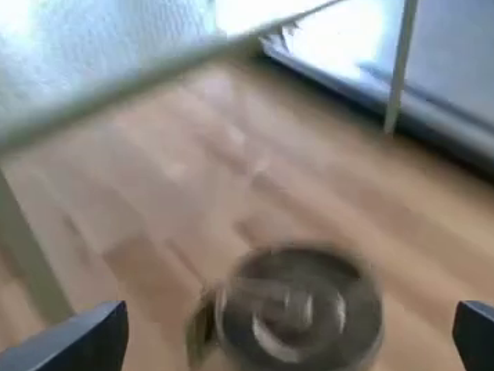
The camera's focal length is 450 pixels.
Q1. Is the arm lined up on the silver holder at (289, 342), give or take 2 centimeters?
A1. No.

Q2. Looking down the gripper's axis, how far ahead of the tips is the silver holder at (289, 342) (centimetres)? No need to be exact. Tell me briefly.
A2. Still 6 centimeters.

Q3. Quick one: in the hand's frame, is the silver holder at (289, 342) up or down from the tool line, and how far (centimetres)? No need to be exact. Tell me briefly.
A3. Move 5 centimeters down.

